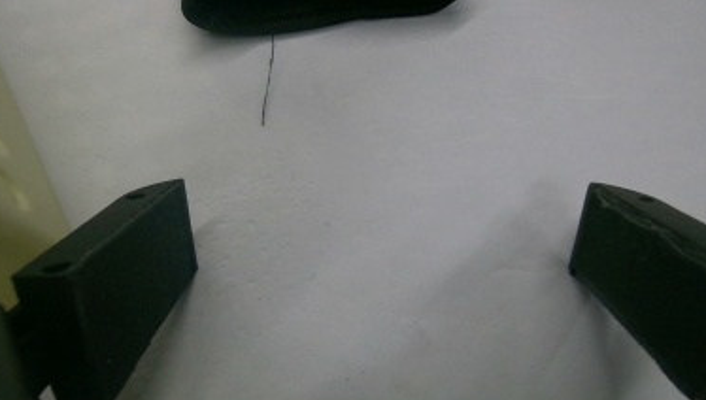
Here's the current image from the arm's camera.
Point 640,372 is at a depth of 8.7cm.
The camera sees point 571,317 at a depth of 9.3cm.
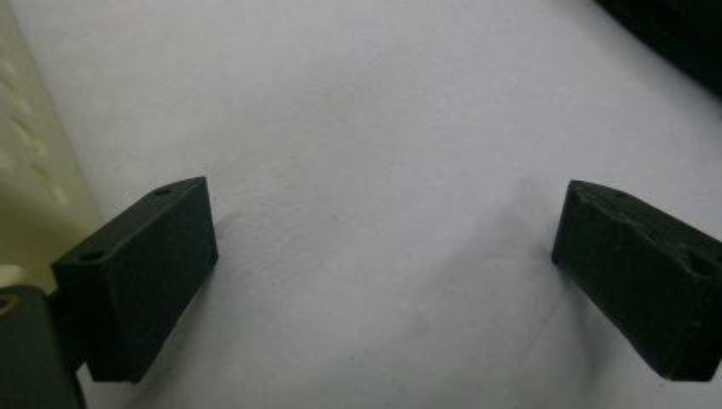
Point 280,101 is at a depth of 11.9cm.
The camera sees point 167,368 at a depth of 8.6cm.
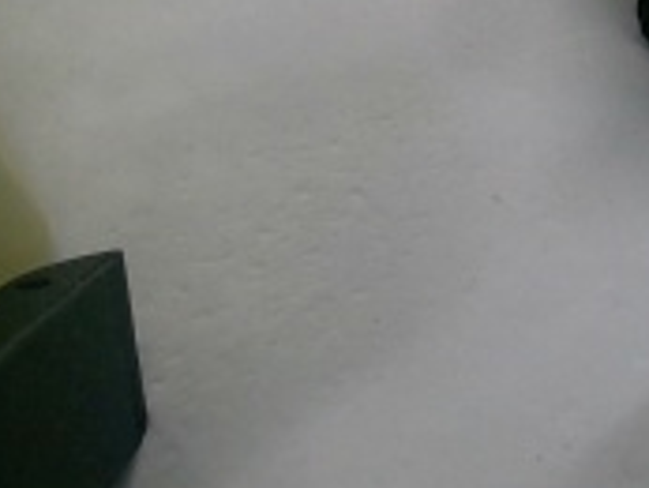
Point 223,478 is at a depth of 9.6cm.
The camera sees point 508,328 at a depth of 10.1cm.
